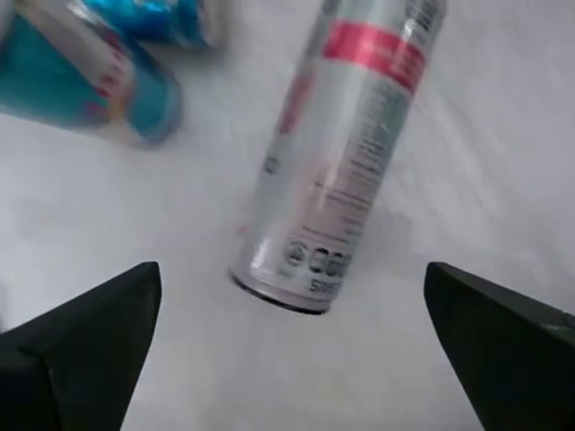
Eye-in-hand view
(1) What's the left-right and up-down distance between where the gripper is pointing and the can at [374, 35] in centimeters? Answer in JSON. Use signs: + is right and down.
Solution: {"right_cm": 3.5, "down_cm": -6.9}
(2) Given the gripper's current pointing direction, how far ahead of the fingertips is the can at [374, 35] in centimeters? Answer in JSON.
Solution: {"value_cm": 7.8}
